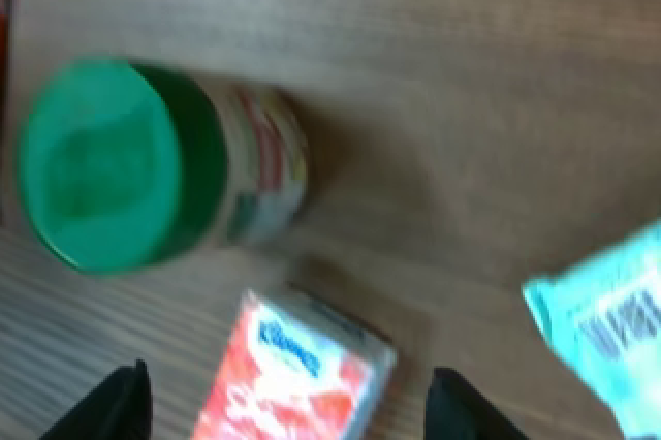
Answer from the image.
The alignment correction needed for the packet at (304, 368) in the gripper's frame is 0.6 cm to the right and 9.3 cm down.
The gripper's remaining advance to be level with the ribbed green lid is 10.6 cm.
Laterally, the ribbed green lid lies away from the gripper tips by 4.9 cm to the left.
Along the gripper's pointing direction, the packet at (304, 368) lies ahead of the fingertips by 10.9 cm.
